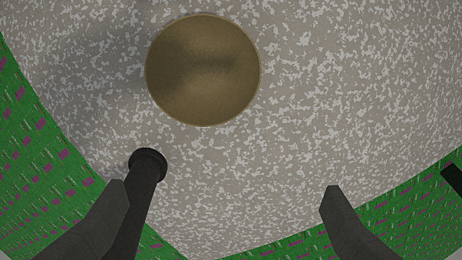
Is pixel (301,78) positioned to the left or right of the gripper in this frame?

right

left or right to line up w/ the bowl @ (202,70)?

left

How far the fingers are from pixel (234,75) in meters? Roughly is fine. Digits only.

0.32

How far ahead of the fingertips, in the direction they point, is the bowl in meters? Roughly is fine. Digits only.

0.33

